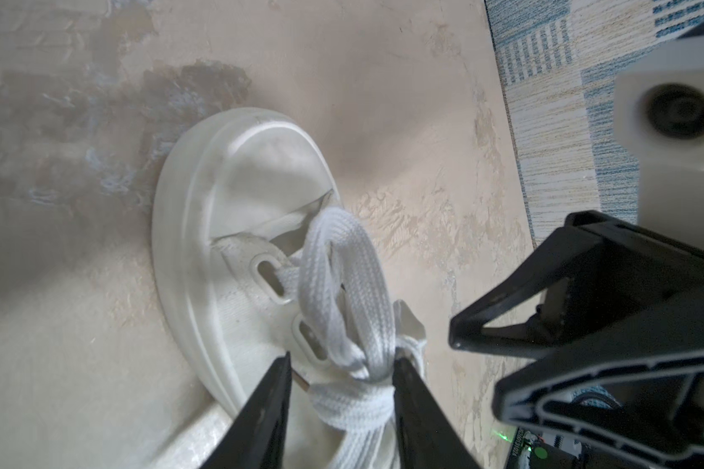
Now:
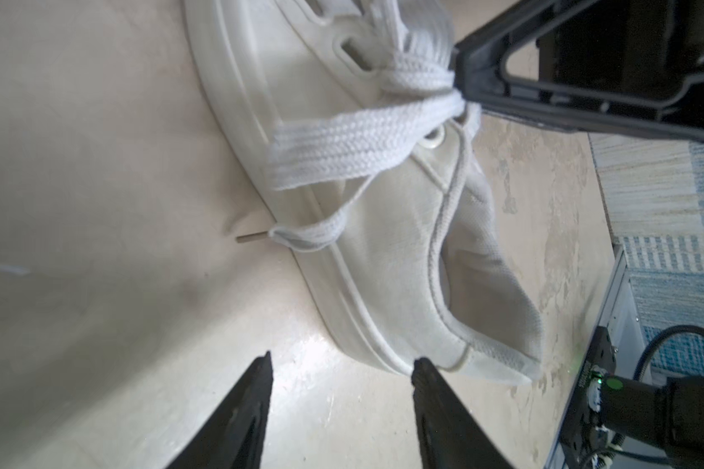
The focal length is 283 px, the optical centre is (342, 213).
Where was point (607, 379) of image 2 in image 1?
[535, 447]
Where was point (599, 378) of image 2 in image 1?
[529, 446]
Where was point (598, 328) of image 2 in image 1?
hidden
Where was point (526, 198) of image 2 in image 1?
[470, 296]
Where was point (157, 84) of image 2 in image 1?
[121, 335]
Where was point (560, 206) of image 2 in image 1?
hidden
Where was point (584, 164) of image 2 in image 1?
[523, 241]
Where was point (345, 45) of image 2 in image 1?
[301, 328]
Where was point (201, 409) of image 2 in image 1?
out of view
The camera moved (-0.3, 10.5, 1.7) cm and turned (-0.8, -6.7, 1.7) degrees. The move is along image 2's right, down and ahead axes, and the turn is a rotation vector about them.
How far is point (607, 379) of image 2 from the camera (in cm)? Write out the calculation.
Same point in image 1: (535, 447)
Lens distortion: small, but non-square pixels can throw off triangulation
Depth by eye: about 36.1 cm
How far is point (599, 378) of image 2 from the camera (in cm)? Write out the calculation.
Same point in image 1: (529, 446)
Lens distortion: small, but non-square pixels can throw off triangulation
Depth by eye: about 36.9 cm
